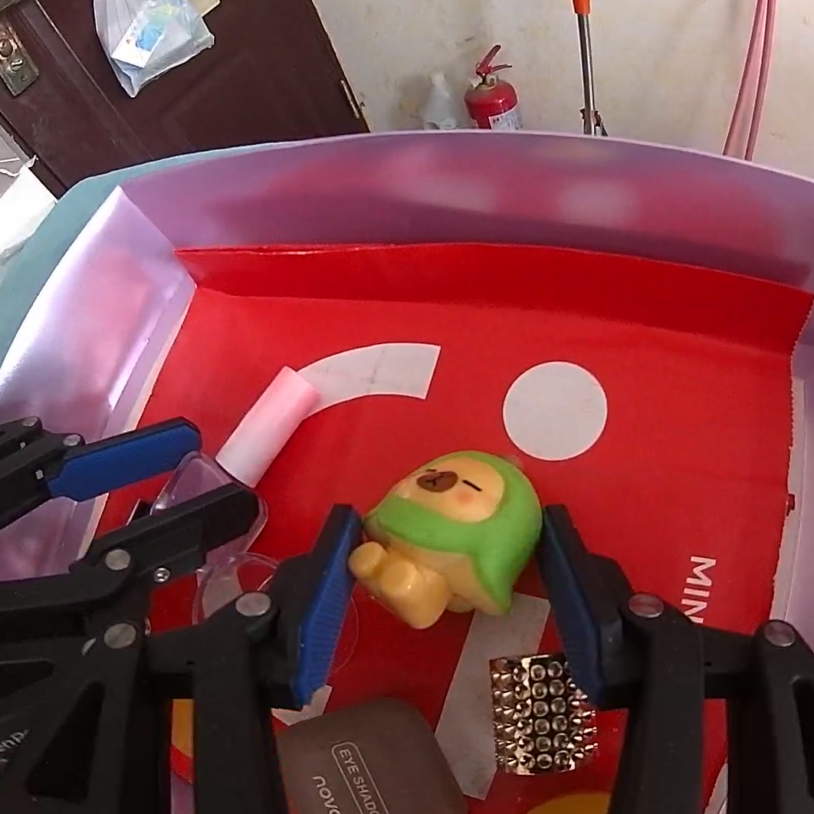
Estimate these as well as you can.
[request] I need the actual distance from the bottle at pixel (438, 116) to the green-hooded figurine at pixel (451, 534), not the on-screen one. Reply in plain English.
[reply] The direct distance between the bottle at pixel (438, 116) and the green-hooded figurine at pixel (451, 534) works out to 121.8cm.
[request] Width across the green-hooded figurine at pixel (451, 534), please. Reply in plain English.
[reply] The green-hooded figurine at pixel (451, 534) has a width of 3.7cm.
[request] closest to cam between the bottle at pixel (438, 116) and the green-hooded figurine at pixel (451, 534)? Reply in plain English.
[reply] Weighing the bottle at pixel (438, 116) against the green-hooded figurine at pixel (451, 534) for camera distance, the nearer is the green-hooded figurine.
